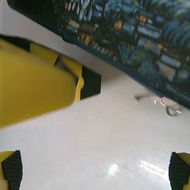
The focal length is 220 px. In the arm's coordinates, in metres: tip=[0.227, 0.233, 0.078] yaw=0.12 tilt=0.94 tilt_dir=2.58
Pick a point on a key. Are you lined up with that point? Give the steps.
Key: at (160, 101)
Where the gripper would land, going straight down: (171, 142)
Error right in the image ≈ -0.002 m
Error up in the image ≈ 0.026 m
Image right, in the arm's axes = (cos(yaw), sin(yaw)) = (cos(0.12), sin(0.12)) = (0.993, 0.120)
Image up, in the arm's axes = (-sin(yaw), cos(yaw)) = (-0.120, 0.993)
Move = error right × image right + error up × image up = -0.002 × (0.993, 0.120) + 0.026 × (-0.120, 0.993) = (-0.005, 0.026) m
New position = tip + move = (0.227, 0.233) + (-0.005, 0.026) = (0.222, 0.259) m
Length of the move = √((-0.005)² + 0.026²) = 0.026 m
Lined up (within 0.02 m)? 0.026 ≥ 0.02, so no
